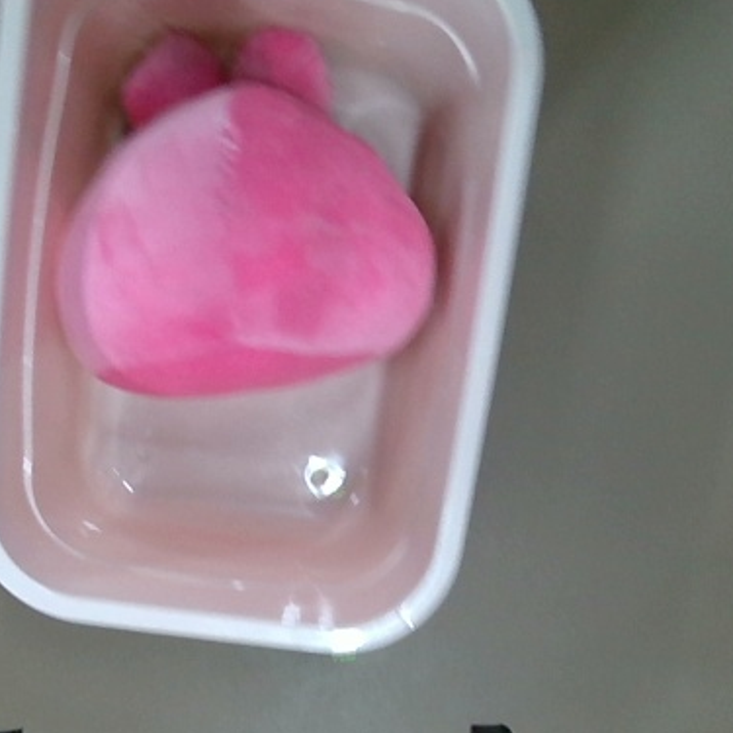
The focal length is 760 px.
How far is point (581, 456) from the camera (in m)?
0.498
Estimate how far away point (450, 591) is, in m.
0.509
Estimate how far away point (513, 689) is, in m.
0.522
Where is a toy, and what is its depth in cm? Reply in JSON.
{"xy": [247, 249], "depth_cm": 34.1}
